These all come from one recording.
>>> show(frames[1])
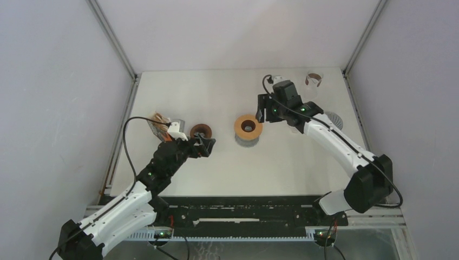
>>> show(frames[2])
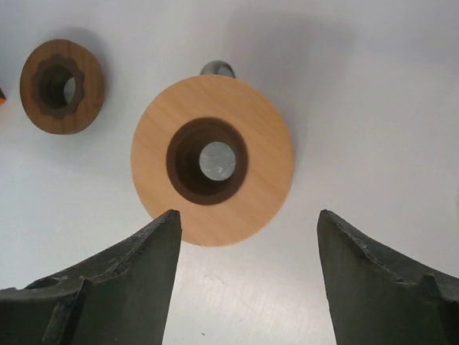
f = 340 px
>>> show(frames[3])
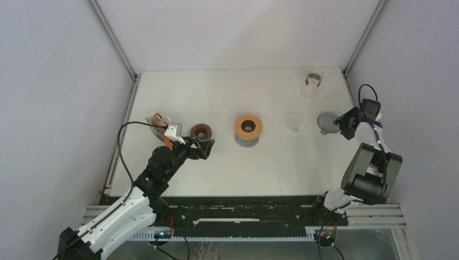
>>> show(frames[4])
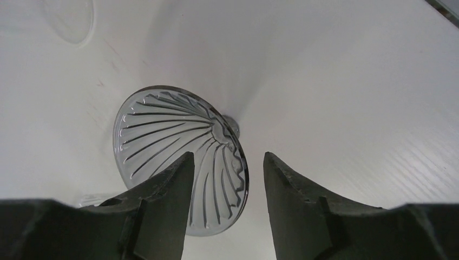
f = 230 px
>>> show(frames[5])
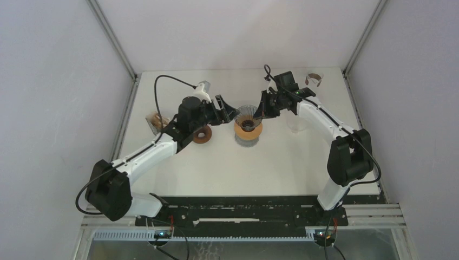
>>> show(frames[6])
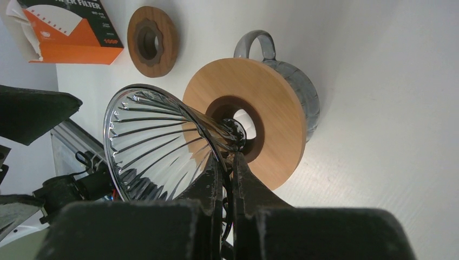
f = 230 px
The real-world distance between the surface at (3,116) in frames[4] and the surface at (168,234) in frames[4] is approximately 50.9 cm.
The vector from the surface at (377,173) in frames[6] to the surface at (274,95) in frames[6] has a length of 16.1 cm.
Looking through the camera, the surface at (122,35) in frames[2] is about 37.8 cm away.
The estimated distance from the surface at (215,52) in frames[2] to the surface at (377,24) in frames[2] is 15.5 cm.
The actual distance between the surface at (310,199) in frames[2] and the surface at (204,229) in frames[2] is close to 12.7 cm.
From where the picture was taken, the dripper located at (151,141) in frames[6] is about 17.4 cm away.
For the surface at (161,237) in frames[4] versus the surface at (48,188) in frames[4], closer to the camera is the surface at (161,237) in frames[4].
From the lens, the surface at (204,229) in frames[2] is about 24.4 cm away.
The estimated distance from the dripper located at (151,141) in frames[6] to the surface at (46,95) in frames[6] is 7.7 cm.
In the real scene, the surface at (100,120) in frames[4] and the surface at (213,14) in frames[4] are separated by 20.8 cm, point to point.
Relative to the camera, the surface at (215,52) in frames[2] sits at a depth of 34.7 cm.
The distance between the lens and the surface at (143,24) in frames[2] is 37.0 cm.
